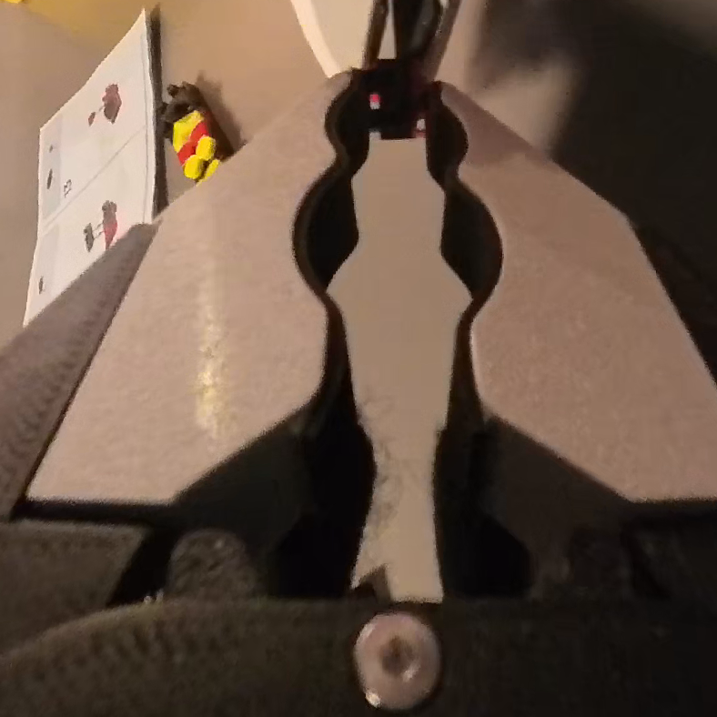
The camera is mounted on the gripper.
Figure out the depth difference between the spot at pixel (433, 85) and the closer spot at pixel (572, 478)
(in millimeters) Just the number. 65
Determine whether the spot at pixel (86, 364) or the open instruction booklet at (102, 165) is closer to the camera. spot at pixel (86, 364)
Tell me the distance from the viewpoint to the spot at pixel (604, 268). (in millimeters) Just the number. 87
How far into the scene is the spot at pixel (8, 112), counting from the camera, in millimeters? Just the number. 423
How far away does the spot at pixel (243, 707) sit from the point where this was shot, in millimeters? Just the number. 56
